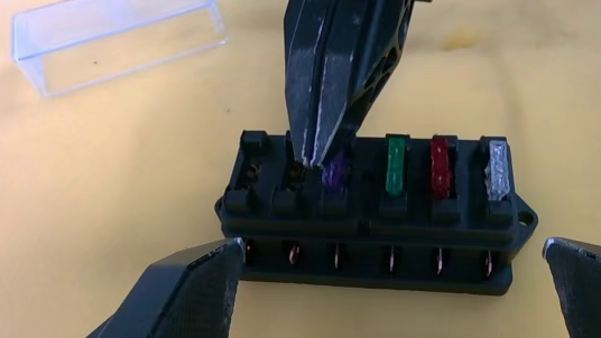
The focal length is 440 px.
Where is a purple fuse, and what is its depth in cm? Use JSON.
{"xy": [334, 176], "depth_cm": 12.8}
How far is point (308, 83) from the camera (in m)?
0.108
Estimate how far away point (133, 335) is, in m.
0.062
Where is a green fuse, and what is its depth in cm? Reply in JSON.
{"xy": [396, 144], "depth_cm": 13.0}
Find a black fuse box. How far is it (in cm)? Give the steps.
Pixel: (357, 235)
Edge pixels: (374, 287), (378, 138)
Span in pixels = sqrt((378 - 374)^2 + (287 - 138)^2) = 149 px
True span: about 4.7 cm
Depth = focal length * true span / span in pixels = 440 * 4.7 / 149 = 13.9 cm
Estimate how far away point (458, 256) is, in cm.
13.4
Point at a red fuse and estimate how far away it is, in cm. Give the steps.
Pixel: (438, 146)
Edge pixels: (439, 136), (442, 199)
Span in pixels = sqrt((442 - 439)^2 + (199 - 136)^2) = 63 px
True span: about 1.9 cm
Depth = focal length * true span / span in pixels = 440 * 1.9 / 63 = 13.3 cm
